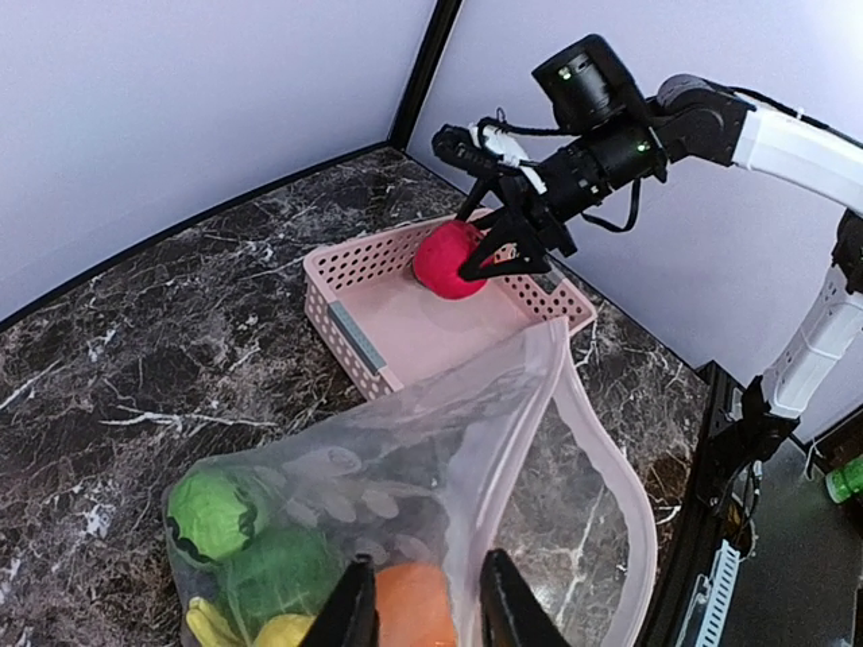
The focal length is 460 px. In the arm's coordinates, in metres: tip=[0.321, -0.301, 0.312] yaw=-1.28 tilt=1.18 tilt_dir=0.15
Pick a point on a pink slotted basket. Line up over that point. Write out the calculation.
Pink slotted basket: pixel (391, 333)
Where the gripper would land: (310, 636)
Error right in the picture: about 0.054 m
Error up in the picture: about 0.322 m
Picture right, in the arm's axes = (cos(yaw), sin(yaw)) = (cos(-1.28), sin(-1.28)) = (0.287, -0.958)
Picture up, in the arm's axes = (-sin(yaw), cos(yaw)) = (0.958, 0.287)
Move = error right * picture right + error up * picture up = 0.054 * (0.287, -0.958) + 0.322 * (0.958, 0.287) = (0.324, 0.041) m
Target = tip + move = (0.321, -0.301) + (0.324, 0.041) = (0.645, -0.260) m
Distance to move = sqrt(0.324^2 + 0.041^2) = 0.327 m
Lined up to begin with (within 0.02 m)? 0.327 >= 0.02, so no
